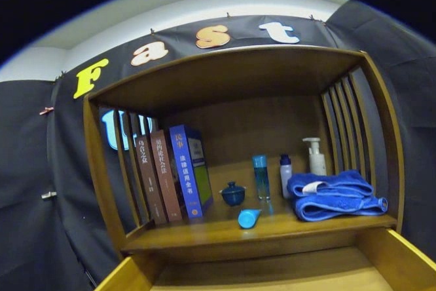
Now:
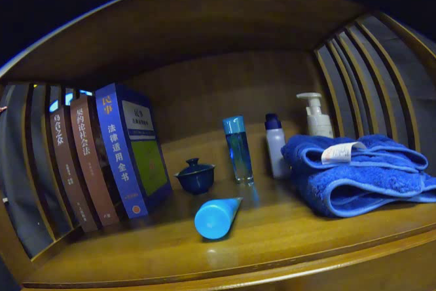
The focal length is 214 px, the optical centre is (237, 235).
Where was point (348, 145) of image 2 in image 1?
[316, 184]
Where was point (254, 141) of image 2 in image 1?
[272, 173]
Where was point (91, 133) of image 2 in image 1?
[167, 158]
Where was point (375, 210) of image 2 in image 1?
[330, 218]
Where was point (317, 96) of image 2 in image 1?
[316, 139]
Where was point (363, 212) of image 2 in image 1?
[322, 219]
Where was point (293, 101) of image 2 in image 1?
[301, 141]
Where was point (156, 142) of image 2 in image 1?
[205, 166]
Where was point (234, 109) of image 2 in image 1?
[260, 145]
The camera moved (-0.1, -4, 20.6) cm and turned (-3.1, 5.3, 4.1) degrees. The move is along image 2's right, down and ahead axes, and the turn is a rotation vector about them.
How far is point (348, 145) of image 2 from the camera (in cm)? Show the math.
In image 1: (316, 184)
Lens distortion: too large to triangulate
Depth ≈ 16.7 cm
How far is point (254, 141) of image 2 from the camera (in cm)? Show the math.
In image 1: (272, 173)
Lens distortion: too large to triangulate
Depth ≈ 42.3 cm
